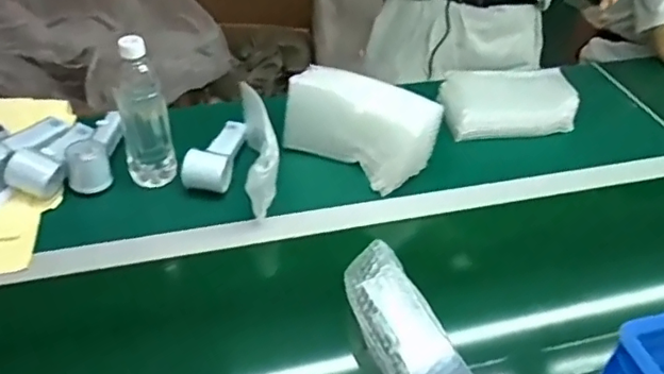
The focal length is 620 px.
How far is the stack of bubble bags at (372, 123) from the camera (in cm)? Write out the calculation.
Edge pixels: (286, 99), (431, 156)
Actual size ≈ 22.8 cm
Apparent size = √((431 - 286)² + (156 - 99)²) = 156 px
Distance = focal length × actual size / apparent size = 620 × 22.8 / 156 = 90.6 cm
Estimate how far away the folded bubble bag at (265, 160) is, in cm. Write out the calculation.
Edge pixels: (251, 86), (257, 219)
Actual size ≈ 18.7 cm
Apparent size = √((257 - 251)² + (219 - 86)²) = 133 px
Distance = focal length × actual size / apparent size = 620 × 18.7 / 133 = 87.2 cm
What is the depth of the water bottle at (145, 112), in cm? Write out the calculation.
Edge pixels: (128, 34), (156, 187)
Actual size ≈ 21.2 cm
Apparent size = √((156 - 128)² + (187 - 34)²) = 156 px
Distance = focal length × actual size / apparent size = 620 × 21.2 / 156 = 84.3 cm
